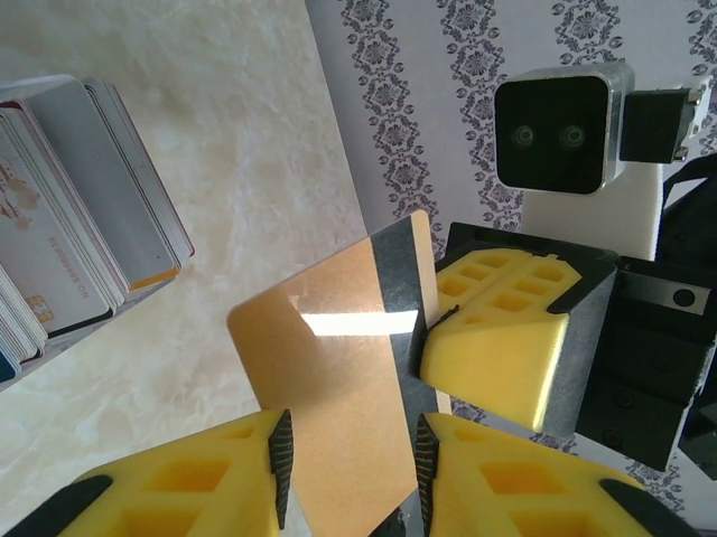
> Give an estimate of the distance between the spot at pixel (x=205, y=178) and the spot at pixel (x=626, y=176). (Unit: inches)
11.8in
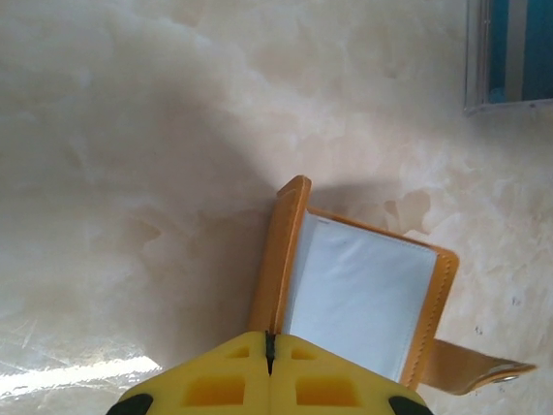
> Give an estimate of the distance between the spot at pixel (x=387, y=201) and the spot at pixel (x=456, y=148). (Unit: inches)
2.6in
